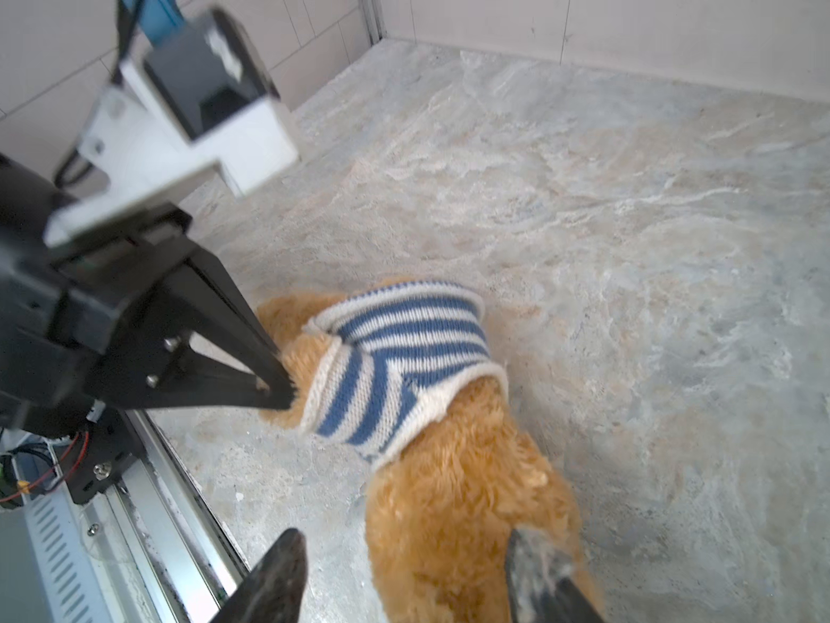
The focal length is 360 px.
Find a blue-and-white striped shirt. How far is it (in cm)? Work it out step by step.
Pixel: (408, 351)
Opposite edges: (306, 401), (485, 342)
Size in the image = √((485 − 306)² + (401 − 342)²) = 188 px
Physical size ≈ 10.5 cm
Depth = focal length × physical size ÷ size in the image = 360 × 10.5 ÷ 188 = 20.1 cm
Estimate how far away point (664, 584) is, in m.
0.229
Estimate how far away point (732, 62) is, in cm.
44.0
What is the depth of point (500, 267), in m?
0.378
